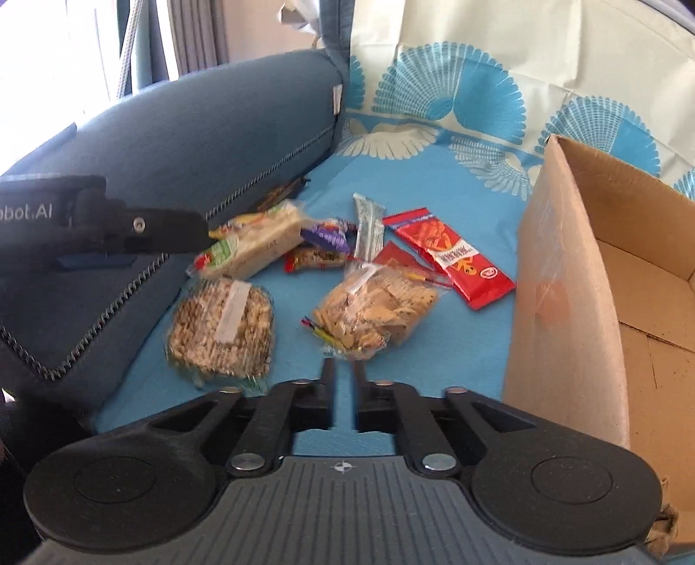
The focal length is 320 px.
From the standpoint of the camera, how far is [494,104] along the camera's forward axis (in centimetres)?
43.7

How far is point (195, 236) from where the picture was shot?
119mm

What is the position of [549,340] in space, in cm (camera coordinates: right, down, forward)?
(11.4, 2.7, 15.2)

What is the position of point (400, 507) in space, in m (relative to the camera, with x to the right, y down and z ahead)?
(0.009, 0.036, 0.045)

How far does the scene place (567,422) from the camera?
9.9 cm

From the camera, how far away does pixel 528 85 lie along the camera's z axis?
39.5 cm

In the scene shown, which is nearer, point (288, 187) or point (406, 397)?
point (406, 397)

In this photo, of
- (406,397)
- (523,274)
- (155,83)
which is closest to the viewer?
(406,397)

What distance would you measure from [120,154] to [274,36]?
0.752m

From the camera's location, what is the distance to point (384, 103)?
0.495 meters

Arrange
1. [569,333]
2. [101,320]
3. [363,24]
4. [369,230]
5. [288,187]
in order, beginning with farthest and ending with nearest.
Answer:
[363,24] > [288,187] > [369,230] > [101,320] > [569,333]

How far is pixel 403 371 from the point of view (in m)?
0.226

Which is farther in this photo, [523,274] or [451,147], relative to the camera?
[451,147]

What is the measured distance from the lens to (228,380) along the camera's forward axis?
0.205 metres

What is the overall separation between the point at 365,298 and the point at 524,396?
0.395 feet

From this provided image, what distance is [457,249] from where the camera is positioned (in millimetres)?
312

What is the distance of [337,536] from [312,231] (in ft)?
0.759

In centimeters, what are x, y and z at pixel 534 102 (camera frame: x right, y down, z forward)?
(31.9, -31.6, 40.4)

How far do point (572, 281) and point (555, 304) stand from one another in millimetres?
24

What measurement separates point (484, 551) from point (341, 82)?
605 mm

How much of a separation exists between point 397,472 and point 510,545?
0.026 m

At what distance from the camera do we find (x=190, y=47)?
2.007 feet

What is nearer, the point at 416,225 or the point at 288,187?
the point at 416,225
